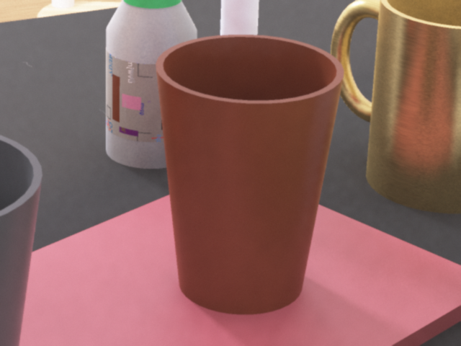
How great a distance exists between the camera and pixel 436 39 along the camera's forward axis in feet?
2.427

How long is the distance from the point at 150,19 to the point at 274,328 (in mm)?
199

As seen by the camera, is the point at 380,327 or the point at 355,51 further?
the point at 355,51

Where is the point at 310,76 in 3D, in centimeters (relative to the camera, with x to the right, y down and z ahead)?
(3.4, -4.1, 66.9)

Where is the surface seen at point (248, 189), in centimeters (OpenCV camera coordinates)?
(0.7, 0.6, 63.0)

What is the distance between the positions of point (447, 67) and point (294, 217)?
0.466 ft

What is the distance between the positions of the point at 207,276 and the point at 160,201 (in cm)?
10.7

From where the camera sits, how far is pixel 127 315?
0.659m

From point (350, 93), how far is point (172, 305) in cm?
20.9

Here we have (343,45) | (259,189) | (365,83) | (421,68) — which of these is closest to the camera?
(259,189)

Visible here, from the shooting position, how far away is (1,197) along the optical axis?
1.913 ft

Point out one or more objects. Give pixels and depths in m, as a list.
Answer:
- cup [245,163]: 0.624 m

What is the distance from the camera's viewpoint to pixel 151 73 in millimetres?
788

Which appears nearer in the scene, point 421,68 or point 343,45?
point 421,68

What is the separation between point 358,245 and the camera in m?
0.724

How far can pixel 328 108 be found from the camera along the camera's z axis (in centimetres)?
63.0

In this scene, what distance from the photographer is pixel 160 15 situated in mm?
783

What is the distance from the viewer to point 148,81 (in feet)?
2.591
